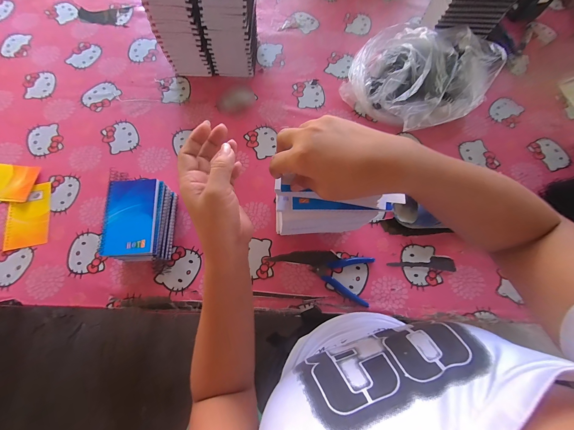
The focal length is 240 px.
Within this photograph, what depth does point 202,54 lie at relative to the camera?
545 millimetres

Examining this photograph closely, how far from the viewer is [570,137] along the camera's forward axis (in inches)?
21.32

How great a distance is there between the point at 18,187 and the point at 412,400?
0.742m

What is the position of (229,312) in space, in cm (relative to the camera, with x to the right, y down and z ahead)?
(-6.5, 11.0, 27.3)

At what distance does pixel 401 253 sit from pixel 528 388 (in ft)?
1.081

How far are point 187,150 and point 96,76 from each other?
22.20 inches

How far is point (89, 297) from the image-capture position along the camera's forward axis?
44.0 centimetres

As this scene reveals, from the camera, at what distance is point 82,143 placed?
536mm

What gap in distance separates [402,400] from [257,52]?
72.6cm

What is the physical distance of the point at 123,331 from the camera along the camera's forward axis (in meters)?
1.313

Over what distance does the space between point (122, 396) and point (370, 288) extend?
1489 mm

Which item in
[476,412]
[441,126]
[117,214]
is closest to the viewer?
[476,412]

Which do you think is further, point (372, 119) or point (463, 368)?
point (372, 119)

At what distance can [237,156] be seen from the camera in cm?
53.0

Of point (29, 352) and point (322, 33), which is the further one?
point (29, 352)

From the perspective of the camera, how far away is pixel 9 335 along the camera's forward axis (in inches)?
47.60

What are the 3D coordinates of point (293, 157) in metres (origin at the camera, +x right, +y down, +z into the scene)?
(0.006, -0.050, 0.210)

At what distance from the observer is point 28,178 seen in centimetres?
50.1

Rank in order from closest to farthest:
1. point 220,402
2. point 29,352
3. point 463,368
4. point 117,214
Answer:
1. point 463,368
2. point 220,402
3. point 117,214
4. point 29,352

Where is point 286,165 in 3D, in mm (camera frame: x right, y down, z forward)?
(0, -46, 222)

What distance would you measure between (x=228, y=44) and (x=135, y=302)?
1.793 feet

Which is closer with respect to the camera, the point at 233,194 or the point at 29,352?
the point at 233,194

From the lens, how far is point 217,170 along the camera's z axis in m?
0.230
